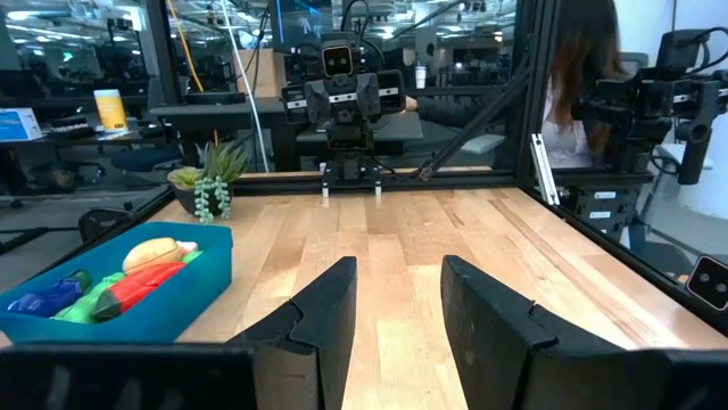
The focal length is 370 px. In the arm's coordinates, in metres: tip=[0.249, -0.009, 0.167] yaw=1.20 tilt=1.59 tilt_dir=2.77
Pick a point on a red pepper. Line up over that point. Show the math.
Red pepper: pixel (134, 286)
Where the gripper would land: below the image
Offset right in the image ≈ -0.221 m
Offset up in the image ≈ 0.190 m
Image right, in the arm's axes = (cos(yaw), sin(yaw)) = (cos(1.20), sin(1.20)) = (0.362, 0.932)
Image up, in the arm's axes = (-sin(yaw), cos(yaw)) = (-0.932, 0.362)
Move = offset right × image right + offset up × image up = -0.221 × (0.362, 0.932) + 0.190 × (-0.932, 0.362) = (-0.257, -0.137) m
New position = tip + move = (0.249, -0.009) + (-0.257, -0.137) = (-0.008, -0.146) m
Length of the move = √((-0.257)² + (-0.137)²) = 0.291 m
Lined up before the move (within 0.02 m)? 0.291 ≥ 0.02, so no
